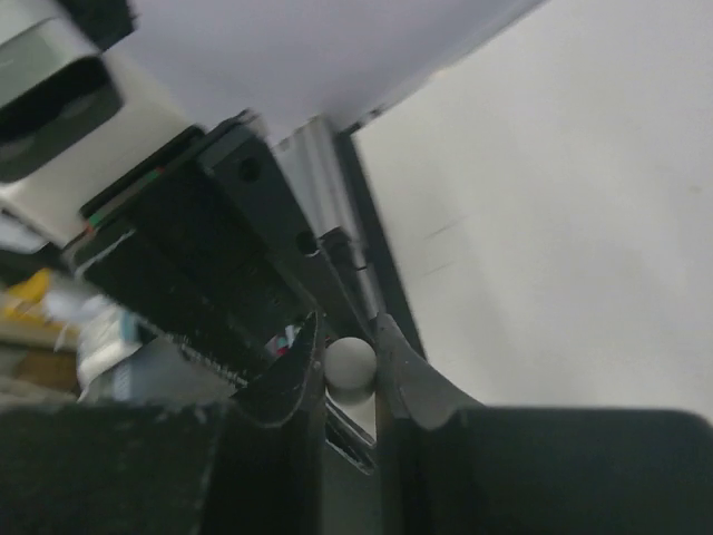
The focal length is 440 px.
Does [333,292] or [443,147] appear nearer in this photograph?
[333,292]

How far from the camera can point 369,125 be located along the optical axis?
599mm

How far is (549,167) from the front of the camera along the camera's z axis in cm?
43.5

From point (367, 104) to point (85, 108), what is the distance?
0.602 metres

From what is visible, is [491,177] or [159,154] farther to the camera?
[491,177]

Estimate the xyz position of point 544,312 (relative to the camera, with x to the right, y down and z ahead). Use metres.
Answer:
(0.169, 0.036, 0.393)

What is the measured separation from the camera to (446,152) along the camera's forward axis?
0.512m

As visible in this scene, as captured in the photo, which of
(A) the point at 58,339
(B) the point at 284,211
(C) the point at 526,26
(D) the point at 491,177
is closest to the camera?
(B) the point at 284,211

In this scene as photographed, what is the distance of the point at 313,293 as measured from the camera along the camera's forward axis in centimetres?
15.3

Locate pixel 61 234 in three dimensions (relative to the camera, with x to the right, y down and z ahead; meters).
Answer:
(-0.090, -0.012, 0.131)

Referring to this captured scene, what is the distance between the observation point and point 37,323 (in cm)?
233.8

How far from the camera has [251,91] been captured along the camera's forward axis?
60.0 centimetres

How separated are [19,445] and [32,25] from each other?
0.090 m

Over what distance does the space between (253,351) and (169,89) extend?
539 millimetres

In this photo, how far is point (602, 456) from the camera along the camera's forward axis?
3.4 centimetres

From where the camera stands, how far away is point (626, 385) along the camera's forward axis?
34.1 cm

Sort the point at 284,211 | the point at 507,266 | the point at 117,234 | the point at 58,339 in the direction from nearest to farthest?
1. the point at 117,234
2. the point at 284,211
3. the point at 507,266
4. the point at 58,339

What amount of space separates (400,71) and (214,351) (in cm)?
59.6

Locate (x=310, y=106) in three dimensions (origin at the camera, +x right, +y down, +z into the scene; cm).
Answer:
(-7.1, -24.9, 64.7)

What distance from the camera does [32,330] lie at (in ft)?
7.612

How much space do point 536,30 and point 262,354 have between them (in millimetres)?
524

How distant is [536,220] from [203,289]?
14.23 inches

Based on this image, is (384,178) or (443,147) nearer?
(443,147)
